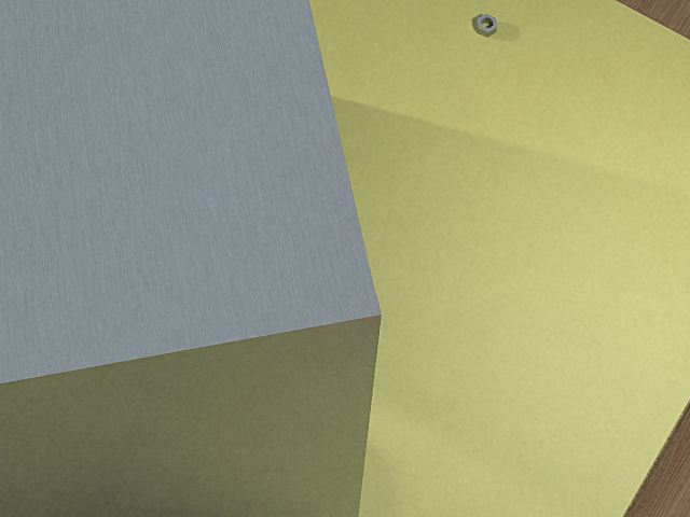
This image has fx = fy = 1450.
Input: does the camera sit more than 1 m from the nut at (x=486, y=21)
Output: yes
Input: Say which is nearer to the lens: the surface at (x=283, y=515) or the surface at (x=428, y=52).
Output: the surface at (x=283, y=515)
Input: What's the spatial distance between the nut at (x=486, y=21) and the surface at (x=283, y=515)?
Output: 0.60 m
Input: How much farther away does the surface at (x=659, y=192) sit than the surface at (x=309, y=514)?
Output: 0.27 m
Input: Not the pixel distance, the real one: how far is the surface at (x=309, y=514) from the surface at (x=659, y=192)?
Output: 0.50 m
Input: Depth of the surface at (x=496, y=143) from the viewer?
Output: 1.42 m
